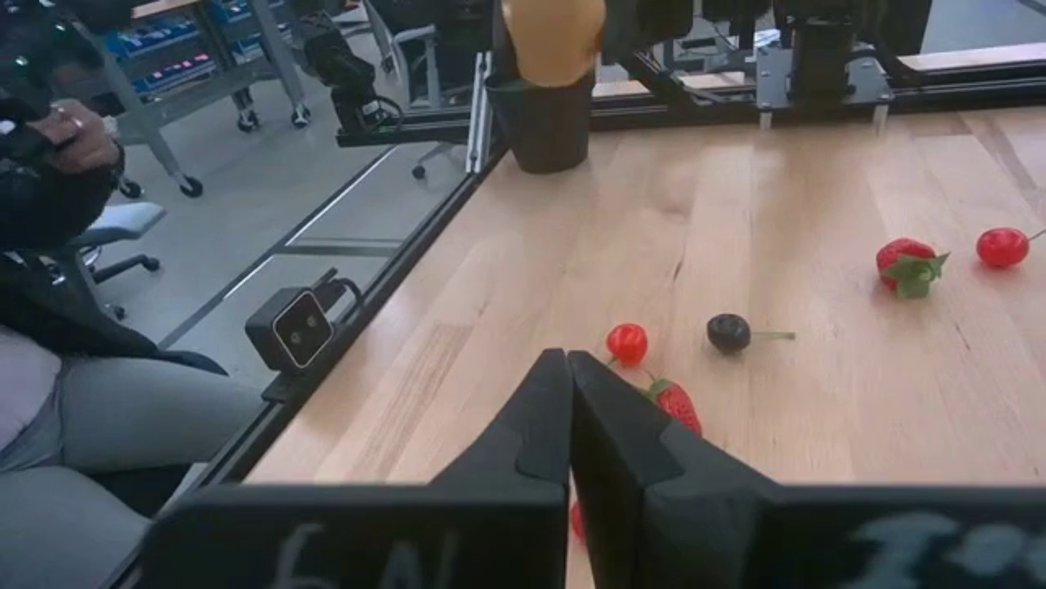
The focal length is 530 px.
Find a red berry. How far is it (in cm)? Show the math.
Position in the image: (626, 337)
Edge pixels: (626, 324), (626, 365)
Size in the image = 365 - 324 = 41 px
Physical size: about 2.5 cm
Depth = focal length * physical size / size in the image = 530 * 2.5 / 41 = 32.3 cm
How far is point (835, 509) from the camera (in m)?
0.033
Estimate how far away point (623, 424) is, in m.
0.072
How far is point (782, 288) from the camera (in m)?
0.366
